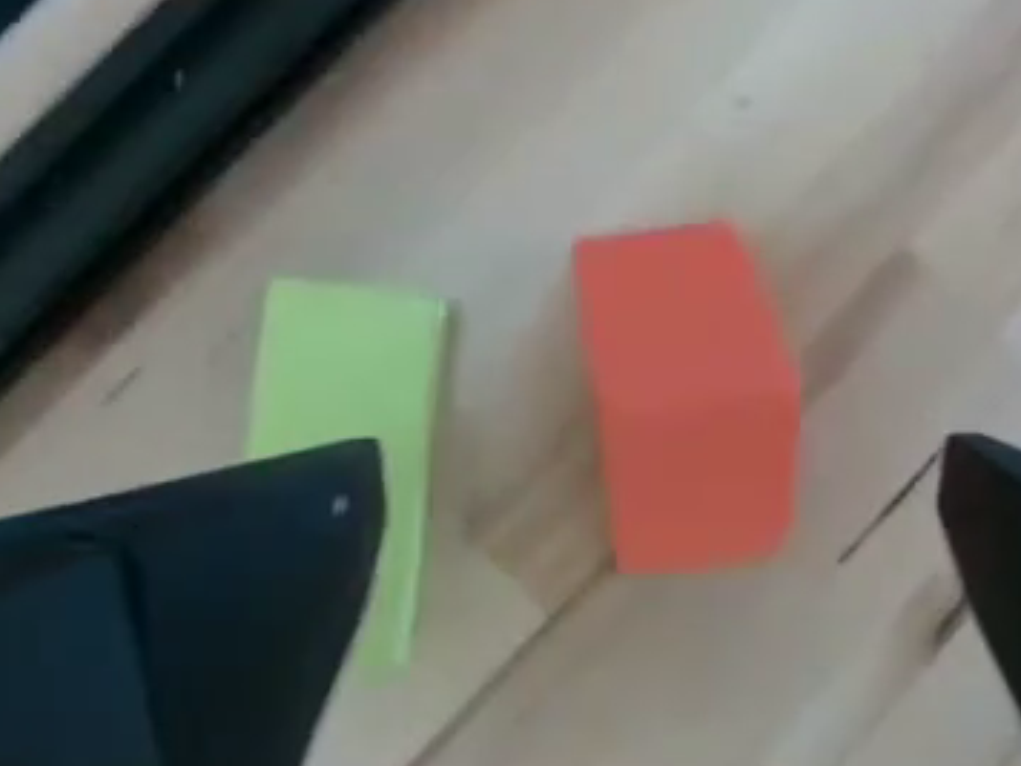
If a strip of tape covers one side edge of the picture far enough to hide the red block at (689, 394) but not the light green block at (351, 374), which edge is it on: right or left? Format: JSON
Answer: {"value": "right"}
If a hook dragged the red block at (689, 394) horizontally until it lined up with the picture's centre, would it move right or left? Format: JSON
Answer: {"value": "left"}
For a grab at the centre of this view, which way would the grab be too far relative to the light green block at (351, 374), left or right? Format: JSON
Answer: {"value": "right"}
